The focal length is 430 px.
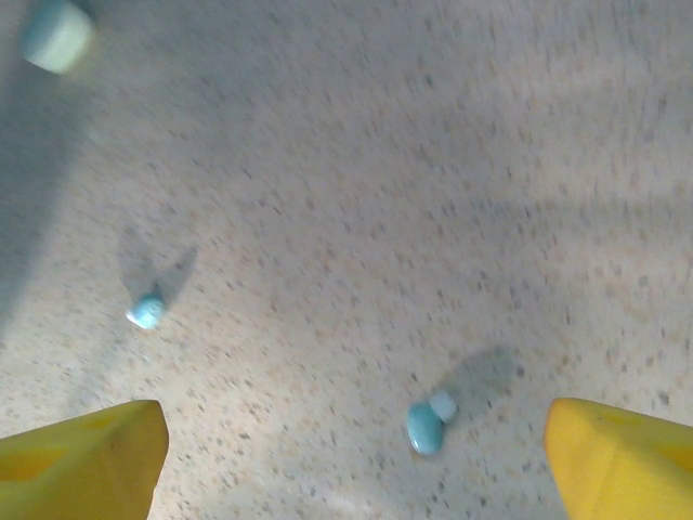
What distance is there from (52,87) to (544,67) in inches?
14.57

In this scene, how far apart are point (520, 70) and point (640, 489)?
180mm

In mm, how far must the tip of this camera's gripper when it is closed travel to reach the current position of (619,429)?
50

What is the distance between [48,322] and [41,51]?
0.665 feet

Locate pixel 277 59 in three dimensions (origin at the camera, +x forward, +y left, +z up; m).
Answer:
(0.251, 0.042, 0.122)

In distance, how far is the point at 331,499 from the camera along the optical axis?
0.679 feet

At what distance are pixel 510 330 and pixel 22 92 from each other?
432 millimetres

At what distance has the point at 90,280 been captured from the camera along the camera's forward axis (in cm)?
29.8

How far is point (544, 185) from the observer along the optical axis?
0.183 metres

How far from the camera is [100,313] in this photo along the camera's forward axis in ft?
0.954

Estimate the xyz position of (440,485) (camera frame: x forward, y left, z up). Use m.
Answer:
(0.187, -0.041, -0.098)

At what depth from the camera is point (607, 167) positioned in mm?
173

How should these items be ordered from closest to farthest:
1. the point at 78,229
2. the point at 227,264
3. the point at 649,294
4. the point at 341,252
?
the point at 649,294 → the point at 341,252 → the point at 227,264 → the point at 78,229

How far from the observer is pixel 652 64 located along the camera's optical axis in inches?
6.72

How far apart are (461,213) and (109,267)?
23.9 centimetres

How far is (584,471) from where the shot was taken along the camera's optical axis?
79 millimetres

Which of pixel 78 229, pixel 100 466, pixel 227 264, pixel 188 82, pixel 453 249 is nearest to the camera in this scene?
pixel 100 466

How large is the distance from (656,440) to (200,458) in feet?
0.770

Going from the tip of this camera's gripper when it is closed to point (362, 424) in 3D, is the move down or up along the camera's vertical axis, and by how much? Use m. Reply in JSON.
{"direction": "down", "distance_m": 0.043}

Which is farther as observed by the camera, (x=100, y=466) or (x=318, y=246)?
(x=318, y=246)

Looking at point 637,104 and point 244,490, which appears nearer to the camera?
point 637,104

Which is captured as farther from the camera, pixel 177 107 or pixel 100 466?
pixel 177 107

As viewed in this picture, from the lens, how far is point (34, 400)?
310 millimetres

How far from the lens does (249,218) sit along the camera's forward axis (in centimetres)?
24.6

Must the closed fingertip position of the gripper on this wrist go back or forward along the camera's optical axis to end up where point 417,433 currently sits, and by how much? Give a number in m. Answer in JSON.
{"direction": "forward", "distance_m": 0.089}

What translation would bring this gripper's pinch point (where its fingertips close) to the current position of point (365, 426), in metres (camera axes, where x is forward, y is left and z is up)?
(0.111, -0.007, -0.043)

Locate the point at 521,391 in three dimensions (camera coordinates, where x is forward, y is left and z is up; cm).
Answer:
(17.8, -7.3, -5.4)
